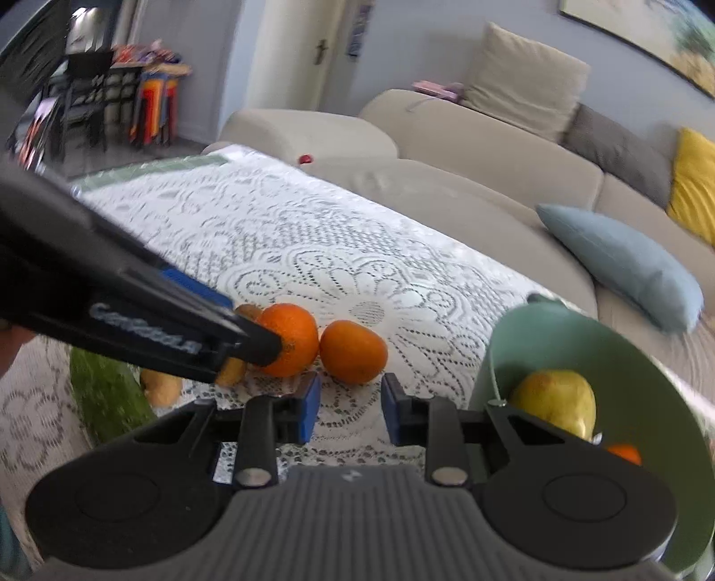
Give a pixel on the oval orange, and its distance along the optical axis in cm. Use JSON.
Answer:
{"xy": [353, 351], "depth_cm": 19.9}

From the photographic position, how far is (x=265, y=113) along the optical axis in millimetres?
823

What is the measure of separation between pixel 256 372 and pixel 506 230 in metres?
0.578

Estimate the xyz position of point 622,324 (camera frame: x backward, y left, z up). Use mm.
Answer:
(-458, -487, -43)

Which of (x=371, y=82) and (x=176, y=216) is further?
(x=371, y=82)

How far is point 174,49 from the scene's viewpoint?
1.919 metres

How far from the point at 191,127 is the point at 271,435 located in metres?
2.766

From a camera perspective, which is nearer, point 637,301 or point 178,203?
point 178,203

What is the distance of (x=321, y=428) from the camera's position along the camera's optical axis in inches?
7.22

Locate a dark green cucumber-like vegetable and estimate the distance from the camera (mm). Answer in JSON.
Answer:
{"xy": [107, 398], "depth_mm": 120}

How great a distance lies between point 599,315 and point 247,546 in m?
0.664

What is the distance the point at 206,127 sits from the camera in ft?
6.737

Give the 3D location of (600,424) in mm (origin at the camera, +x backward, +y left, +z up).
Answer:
(-198, -197, -98)

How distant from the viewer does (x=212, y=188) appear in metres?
0.452

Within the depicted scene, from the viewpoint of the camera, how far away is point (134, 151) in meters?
2.066

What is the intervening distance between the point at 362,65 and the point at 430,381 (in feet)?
5.480

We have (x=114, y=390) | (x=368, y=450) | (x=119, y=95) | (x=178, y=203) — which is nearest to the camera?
(x=114, y=390)

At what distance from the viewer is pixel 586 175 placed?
90.9 centimetres

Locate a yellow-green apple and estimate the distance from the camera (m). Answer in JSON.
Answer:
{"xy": [554, 402], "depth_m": 0.161}

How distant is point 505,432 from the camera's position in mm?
72
